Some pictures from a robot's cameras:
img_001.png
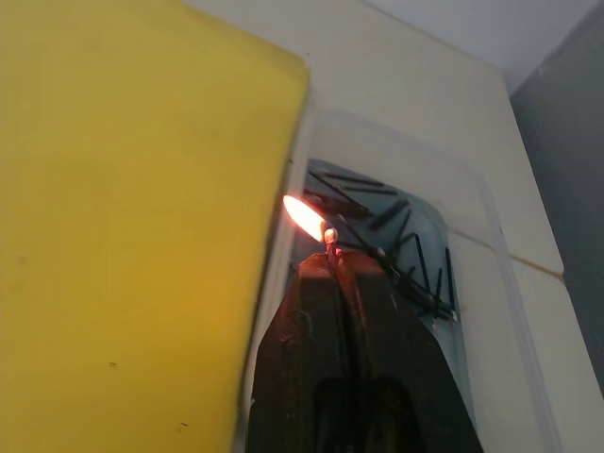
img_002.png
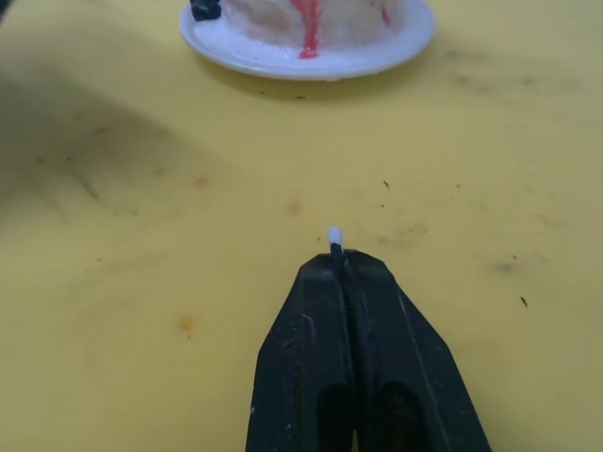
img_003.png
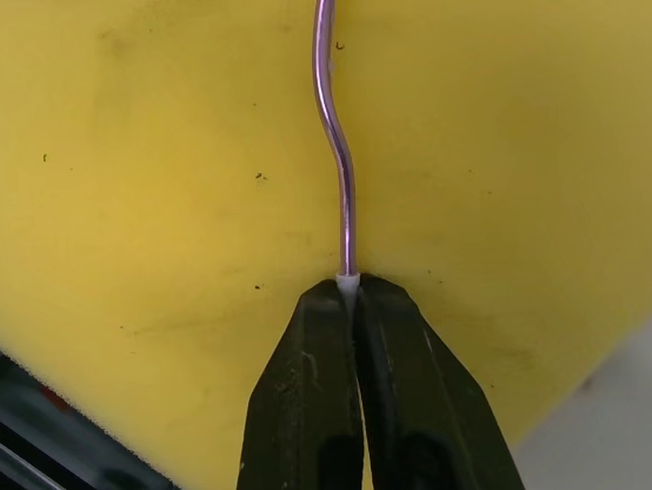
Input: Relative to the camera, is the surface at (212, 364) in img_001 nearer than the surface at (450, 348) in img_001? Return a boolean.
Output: true
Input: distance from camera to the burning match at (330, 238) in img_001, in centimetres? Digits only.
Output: 10.8
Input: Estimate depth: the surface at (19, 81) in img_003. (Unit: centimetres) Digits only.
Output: 9.2
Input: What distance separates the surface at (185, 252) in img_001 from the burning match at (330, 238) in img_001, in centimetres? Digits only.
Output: 11.5
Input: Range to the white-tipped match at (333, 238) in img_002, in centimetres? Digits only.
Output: 11.3
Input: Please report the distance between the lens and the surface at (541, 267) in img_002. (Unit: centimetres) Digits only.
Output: 10.7
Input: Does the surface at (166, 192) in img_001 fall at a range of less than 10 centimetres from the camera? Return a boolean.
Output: false
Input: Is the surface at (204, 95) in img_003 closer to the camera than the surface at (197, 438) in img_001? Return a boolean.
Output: true
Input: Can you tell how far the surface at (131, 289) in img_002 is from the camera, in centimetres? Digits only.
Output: 10.2
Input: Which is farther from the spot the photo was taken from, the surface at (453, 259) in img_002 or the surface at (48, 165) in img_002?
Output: surface at (48, 165) in img_002
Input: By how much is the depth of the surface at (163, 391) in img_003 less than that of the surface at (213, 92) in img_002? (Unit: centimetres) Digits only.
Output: 6.1
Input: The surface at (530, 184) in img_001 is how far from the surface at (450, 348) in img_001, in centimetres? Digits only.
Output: 27.8
